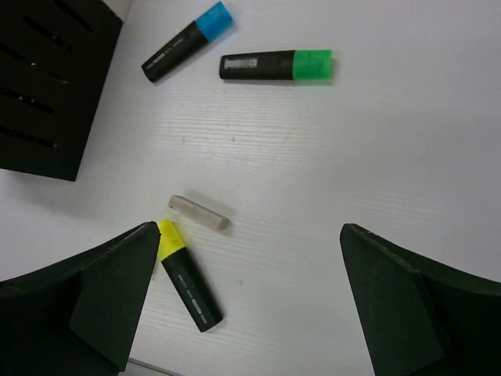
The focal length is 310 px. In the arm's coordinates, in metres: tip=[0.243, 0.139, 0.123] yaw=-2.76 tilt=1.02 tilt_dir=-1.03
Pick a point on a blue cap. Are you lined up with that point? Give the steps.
Blue cap: pixel (216, 19)
Where the gripper would land if lowered vertically: (287, 231)
Offset right in the picture ≈ -0.061 m
Offset up in the picture ≈ 0.205 m
Picture right, in the arm's axes = (cos(yaw), sin(yaw)) = (cos(-2.76), sin(-2.76)) = (-0.928, -0.372)
Picture up, in the arm's axes = (-sin(yaw), cos(yaw)) = (0.372, -0.928)
Move = offset right × picture right + offset up × picture up = -0.061 × (-0.928, -0.372) + 0.205 × (0.372, -0.928) = (0.133, -0.168) m
Goal = tip + move = (0.243, 0.139) + (0.133, -0.168) = (0.376, -0.029) m
Length of the move = √(0.133² + (-0.168)²) = 0.214 m
Lined up (within 0.02 m)? 0.214 ≥ 0.02, so no
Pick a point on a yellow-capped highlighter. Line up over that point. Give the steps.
Yellow-capped highlighter: pixel (174, 256)
Where the gripper would land if lowered vertically: (287, 231)
Offset right in the picture ≈ -0.098 m
Offset up in the picture ≈ -0.022 m
Picture right, in the arm's axes = (cos(yaw), sin(yaw)) = (cos(-2.76), sin(-2.76)) = (-0.928, -0.372)
Picture up, in the arm's axes = (-sin(yaw), cos(yaw)) = (0.372, -0.928)
Move = offset right × picture right + offset up × picture up = -0.098 × (-0.928, -0.372) + (-0.022) × (0.372, -0.928) = (0.083, 0.057) m
Goal = tip + move = (0.243, 0.139) + (0.083, 0.057) = (0.326, 0.196) m
Length of the move = √(0.083² + 0.057²) = 0.101 m
Lined up already (within 0.02 m)? 0.101 ≥ 0.02, so no
